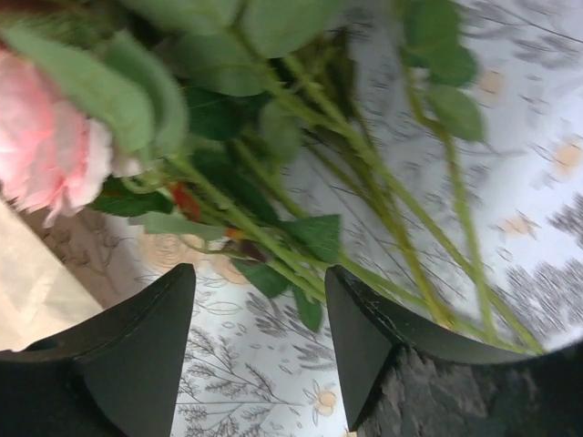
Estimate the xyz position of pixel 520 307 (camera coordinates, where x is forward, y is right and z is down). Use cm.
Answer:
(23.7, 13.2, 5.2)

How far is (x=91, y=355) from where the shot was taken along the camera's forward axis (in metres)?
0.06

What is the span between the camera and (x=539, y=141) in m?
0.22

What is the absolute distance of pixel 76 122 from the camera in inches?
5.04

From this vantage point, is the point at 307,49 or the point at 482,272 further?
the point at 482,272

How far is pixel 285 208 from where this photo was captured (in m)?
0.21

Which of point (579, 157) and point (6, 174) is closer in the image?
point (6, 174)

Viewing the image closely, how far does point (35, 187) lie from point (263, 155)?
9.8 cm

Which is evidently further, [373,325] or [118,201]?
[118,201]

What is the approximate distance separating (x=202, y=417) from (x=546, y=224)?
0.766 ft

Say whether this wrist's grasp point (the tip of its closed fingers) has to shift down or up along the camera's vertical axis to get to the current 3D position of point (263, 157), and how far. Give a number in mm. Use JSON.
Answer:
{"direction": "up", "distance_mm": 49}

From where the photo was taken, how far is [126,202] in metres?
0.16

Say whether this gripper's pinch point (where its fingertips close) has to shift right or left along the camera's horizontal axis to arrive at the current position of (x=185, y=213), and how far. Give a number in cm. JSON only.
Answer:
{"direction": "left", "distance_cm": 3.4}

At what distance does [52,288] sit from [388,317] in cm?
15.8

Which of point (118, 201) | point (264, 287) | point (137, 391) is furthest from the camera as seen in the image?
point (264, 287)

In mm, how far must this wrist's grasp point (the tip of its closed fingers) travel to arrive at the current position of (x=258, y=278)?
46

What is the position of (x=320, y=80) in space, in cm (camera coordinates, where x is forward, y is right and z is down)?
(17.0, 1.2, -5.9)

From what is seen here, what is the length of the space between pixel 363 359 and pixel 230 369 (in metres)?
0.16

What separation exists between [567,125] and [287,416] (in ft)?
0.75

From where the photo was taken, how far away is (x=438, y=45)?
0.17 meters

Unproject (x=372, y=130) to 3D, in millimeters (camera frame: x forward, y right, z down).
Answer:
(210, 42, -46)

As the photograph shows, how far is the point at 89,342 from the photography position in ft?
0.23

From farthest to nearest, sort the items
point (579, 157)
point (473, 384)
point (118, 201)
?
point (579, 157) > point (118, 201) > point (473, 384)

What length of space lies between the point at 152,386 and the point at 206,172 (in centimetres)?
9.8

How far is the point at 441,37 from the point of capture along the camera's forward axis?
165 millimetres

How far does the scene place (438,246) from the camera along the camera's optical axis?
0.23m

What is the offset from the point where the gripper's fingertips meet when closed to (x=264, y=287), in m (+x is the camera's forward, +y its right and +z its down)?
(0.048, -0.001, 0.014)
